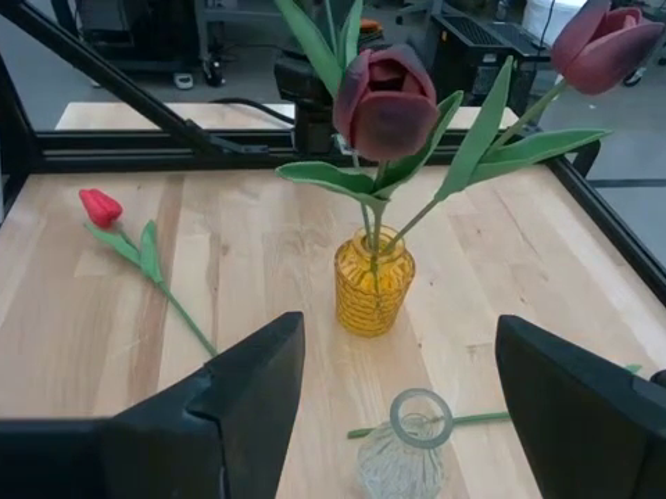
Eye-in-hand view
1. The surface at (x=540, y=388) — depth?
approximately 3.2 inches
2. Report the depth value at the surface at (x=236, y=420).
approximately 2.5 inches
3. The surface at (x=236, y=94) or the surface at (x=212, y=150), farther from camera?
the surface at (x=236, y=94)
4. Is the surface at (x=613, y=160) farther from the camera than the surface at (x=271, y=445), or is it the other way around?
the surface at (x=613, y=160)
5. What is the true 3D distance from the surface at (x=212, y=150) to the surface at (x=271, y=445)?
approximately 22.1 inches
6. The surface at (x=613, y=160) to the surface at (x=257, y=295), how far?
approximately 102.7 inches
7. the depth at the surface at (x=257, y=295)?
approximately 18.2 inches
